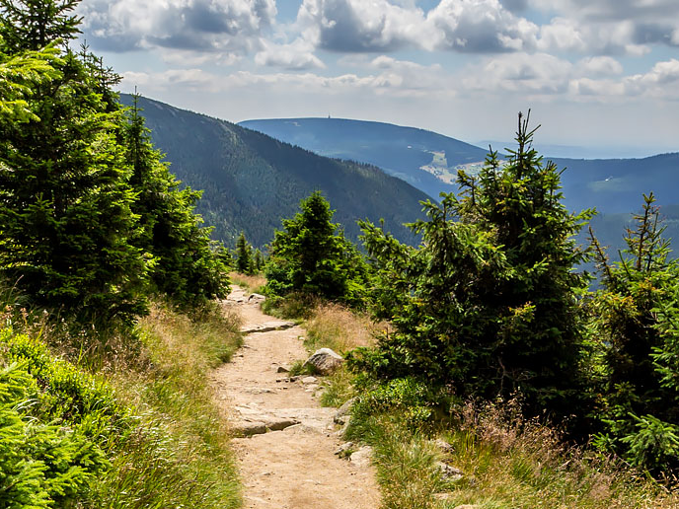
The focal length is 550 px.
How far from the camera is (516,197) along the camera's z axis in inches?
423

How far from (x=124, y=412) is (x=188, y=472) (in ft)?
3.49

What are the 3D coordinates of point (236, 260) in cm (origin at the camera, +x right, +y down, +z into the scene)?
(-1109, 67, 5898)

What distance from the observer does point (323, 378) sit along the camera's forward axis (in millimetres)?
14838

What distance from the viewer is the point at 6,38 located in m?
12.5

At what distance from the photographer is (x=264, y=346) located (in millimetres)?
19582

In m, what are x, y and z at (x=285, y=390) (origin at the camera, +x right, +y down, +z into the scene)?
(-1.41, 3.52, 14.45)

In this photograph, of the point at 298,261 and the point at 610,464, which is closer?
the point at 610,464

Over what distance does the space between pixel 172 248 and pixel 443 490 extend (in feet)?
49.9

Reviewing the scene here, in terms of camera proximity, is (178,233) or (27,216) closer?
(27,216)

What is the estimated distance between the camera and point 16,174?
974 centimetres

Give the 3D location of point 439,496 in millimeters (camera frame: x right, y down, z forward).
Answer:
(1311, 3188, 7409)

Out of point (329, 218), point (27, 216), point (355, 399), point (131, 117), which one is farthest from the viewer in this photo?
point (329, 218)

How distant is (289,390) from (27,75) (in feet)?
38.9

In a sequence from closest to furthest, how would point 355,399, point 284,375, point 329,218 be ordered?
point 355,399
point 284,375
point 329,218

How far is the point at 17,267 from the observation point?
9.93 m

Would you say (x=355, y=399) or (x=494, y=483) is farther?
(x=355, y=399)

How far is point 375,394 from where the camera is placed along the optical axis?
10.8 meters

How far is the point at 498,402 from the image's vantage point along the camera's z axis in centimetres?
983

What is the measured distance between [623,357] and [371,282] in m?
5.24

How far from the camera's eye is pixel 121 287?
10.9 metres

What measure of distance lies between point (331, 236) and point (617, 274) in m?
17.7

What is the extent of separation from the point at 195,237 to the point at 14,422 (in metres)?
17.6
